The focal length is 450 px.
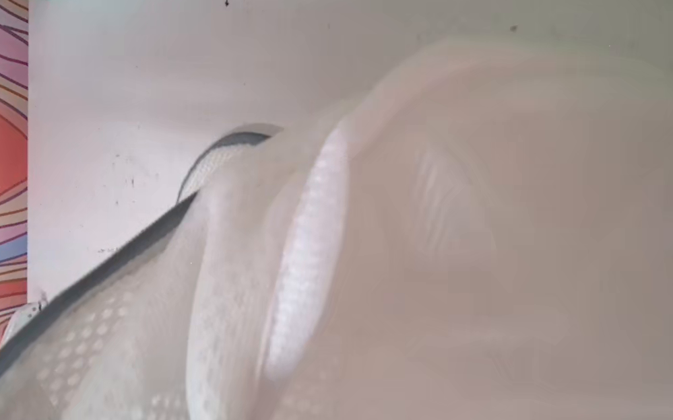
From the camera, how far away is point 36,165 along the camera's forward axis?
0.503 m

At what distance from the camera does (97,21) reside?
37.6 cm

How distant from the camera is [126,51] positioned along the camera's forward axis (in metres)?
0.344

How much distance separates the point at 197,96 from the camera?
284mm

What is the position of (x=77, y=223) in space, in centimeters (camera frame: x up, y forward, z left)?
(-1.3, 42.2, 26.7)

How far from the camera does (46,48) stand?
469 millimetres

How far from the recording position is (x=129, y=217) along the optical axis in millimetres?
350

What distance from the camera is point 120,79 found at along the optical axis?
35.2 cm

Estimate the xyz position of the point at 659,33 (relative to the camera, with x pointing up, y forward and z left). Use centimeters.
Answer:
(4.5, 14.9, -8.5)

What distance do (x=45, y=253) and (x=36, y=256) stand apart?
0.042m

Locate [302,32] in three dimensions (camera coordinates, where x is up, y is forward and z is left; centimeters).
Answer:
(8.2, 22.8, 1.9)

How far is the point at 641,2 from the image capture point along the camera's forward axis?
0.496 ft

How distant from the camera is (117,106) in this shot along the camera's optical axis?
35.8 centimetres
